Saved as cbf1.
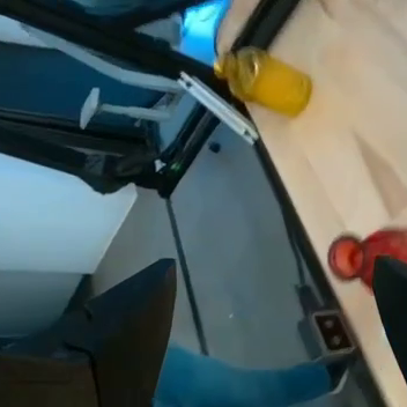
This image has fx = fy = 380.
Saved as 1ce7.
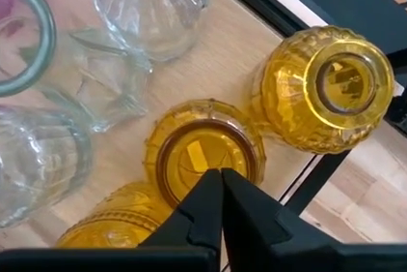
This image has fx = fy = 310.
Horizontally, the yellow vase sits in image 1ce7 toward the right.
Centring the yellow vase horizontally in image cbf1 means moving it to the left.
